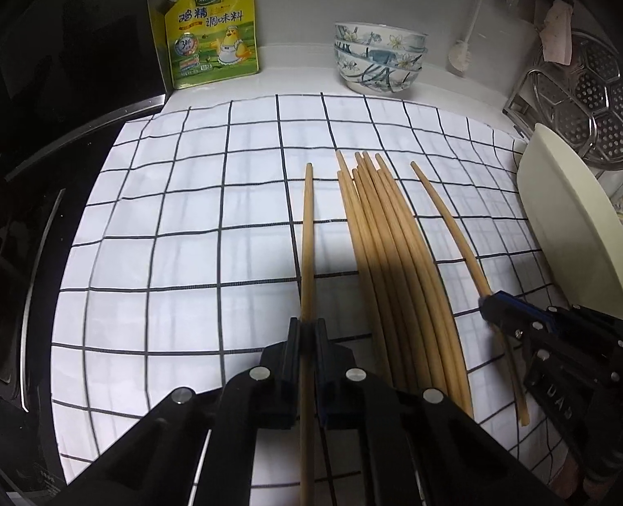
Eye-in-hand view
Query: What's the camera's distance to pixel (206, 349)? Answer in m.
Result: About 0.119 meters
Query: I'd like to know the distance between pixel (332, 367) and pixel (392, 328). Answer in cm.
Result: About 6.5 centimeters
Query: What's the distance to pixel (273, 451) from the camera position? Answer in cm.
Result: About 9.6 centimeters
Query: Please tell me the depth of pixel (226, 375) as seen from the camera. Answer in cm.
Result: About 11.4 centimeters
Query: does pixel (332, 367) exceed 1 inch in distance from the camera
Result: Yes
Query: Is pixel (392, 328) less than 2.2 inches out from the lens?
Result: No
